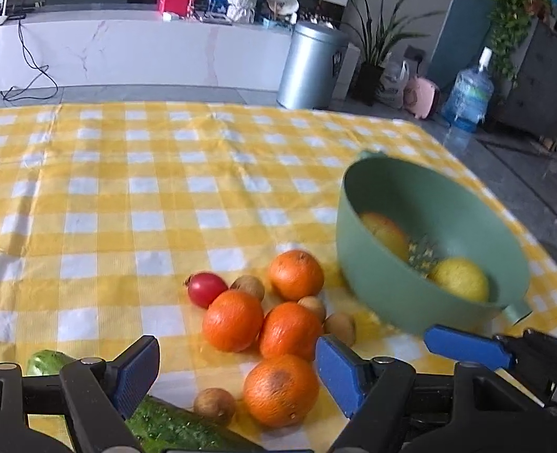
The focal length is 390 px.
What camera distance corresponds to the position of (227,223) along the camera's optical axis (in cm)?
37.2

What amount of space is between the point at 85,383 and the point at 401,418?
0.074m

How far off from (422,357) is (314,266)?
4.84 inches

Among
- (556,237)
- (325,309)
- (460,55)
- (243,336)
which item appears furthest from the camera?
(460,55)

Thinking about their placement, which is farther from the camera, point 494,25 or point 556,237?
point 494,25

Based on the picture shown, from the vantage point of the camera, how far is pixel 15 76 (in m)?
1.302

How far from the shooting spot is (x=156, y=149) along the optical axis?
17.52 inches

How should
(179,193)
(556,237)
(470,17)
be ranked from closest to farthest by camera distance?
1. (179,193)
2. (556,237)
3. (470,17)

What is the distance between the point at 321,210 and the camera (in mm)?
428

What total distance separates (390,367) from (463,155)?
216.5 centimetres

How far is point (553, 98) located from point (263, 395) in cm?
354.1

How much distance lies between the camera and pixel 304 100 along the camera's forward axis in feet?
5.566

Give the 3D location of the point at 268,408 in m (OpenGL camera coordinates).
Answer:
(-0.004, -0.104, -0.208)

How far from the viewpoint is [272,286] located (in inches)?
12.23

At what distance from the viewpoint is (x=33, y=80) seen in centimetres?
135.3

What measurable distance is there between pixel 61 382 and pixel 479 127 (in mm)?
3034

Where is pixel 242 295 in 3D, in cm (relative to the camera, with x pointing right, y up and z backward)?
(-2.3, -4.6, -25.6)

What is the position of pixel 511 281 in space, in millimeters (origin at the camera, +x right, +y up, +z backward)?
(222, -48, -321)

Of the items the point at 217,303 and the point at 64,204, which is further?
the point at 64,204

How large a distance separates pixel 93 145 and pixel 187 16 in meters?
1.432

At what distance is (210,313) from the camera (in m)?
0.248

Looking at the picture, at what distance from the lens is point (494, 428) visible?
0.062 m
